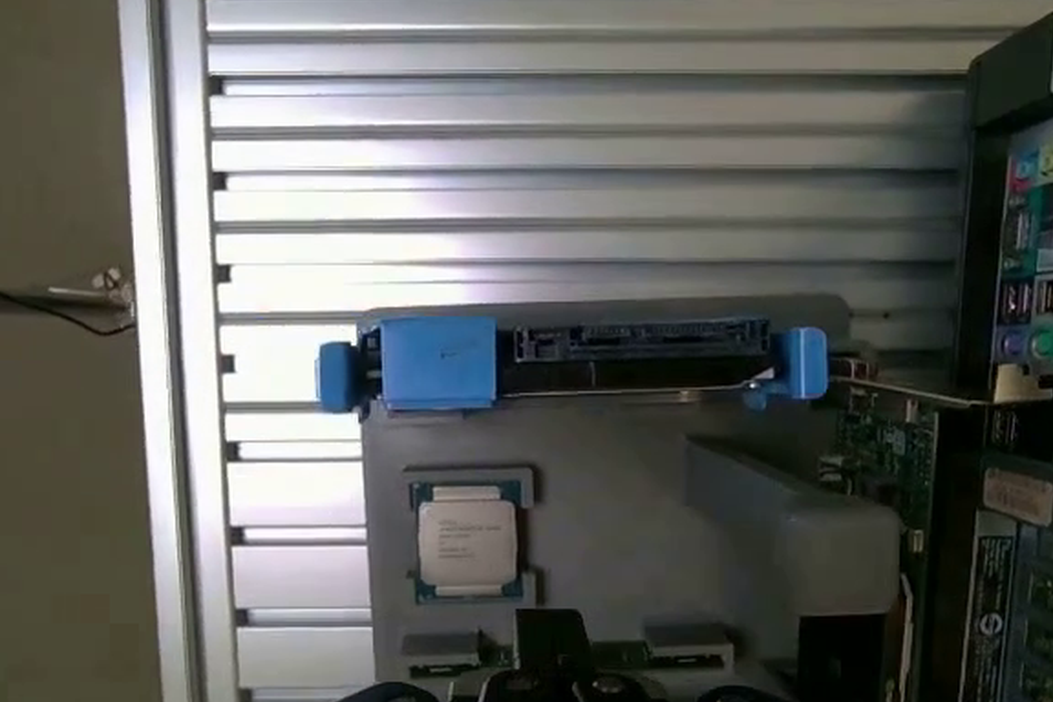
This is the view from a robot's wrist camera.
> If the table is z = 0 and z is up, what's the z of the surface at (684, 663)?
approximately 26mm
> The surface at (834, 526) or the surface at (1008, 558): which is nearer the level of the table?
the surface at (1008, 558)
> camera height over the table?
approximately 321mm
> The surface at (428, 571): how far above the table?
approximately 22mm
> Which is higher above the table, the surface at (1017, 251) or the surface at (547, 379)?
the surface at (547, 379)
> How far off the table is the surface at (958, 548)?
approximately 18mm
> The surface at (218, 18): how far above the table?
approximately 0mm
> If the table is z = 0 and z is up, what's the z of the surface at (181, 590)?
approximately 0mm
